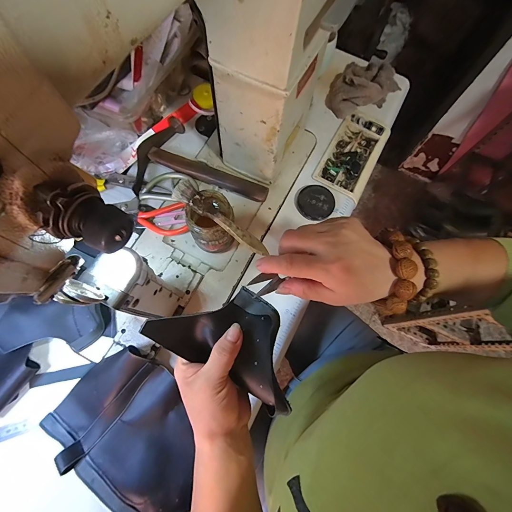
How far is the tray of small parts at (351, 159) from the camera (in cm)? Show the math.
Edges: (369, 119), (334, 190)
True span parallel to the image plane ≈ 15.1 cm
Span in the image = √((369 - 334)² + (190 - 119)²) = 79 px
Focal length ≈ 270 px
Depth = focal length · true span / span in the image = 270 · 15.1 / 79 = 51.6 cm
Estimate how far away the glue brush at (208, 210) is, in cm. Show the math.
Edges: (174, 190), (268, 253)
True span parallel to the image plane ≈ 14.5 cm
Span in the image = √((268 - 174)² + (253 - 190)²) = 113 px
Depth = focal length · true span / span in the image = 270 · 14.5 / 113 = 34.6 cm
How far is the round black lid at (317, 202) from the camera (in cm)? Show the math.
Edges: (294, 202), (335, 202)
True span parallel to the image plane ≈ 7.1 cm
Span in the image = 335 - 294 = 41 px
Depth = focal length · true span / span in the image = 270 · 7.1 / 41 = 46.8 cm
